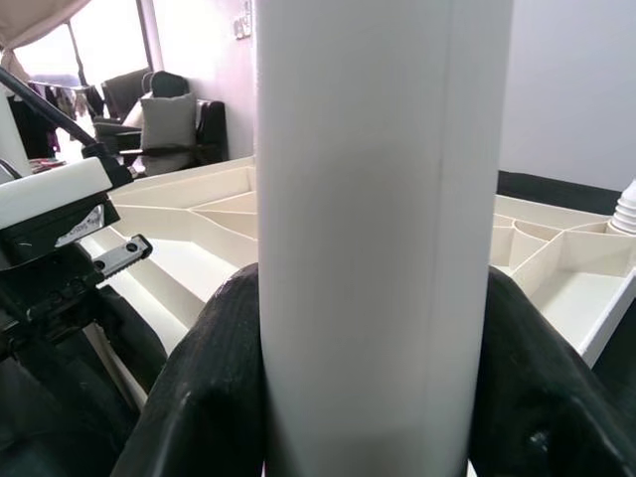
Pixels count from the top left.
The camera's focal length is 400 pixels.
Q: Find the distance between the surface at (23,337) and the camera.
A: The distance from the camera to the surface at (23,337) is 17.6 cm.
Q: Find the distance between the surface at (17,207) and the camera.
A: The distance from the camera to the surface at (17,207) is 12.9 cm.
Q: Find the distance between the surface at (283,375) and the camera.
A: The distance from the camera to the surface at (283,375) is 5.9 cm.
